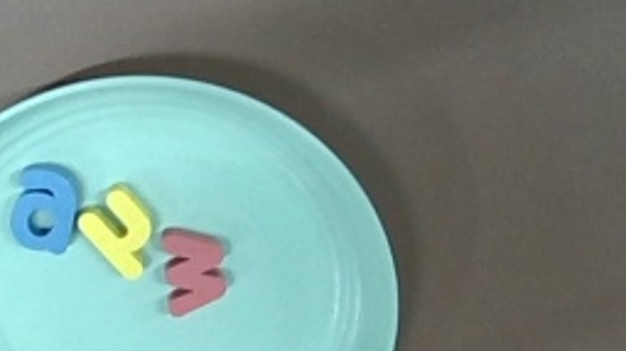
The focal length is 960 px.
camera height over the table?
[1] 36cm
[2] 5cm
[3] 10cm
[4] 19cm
1
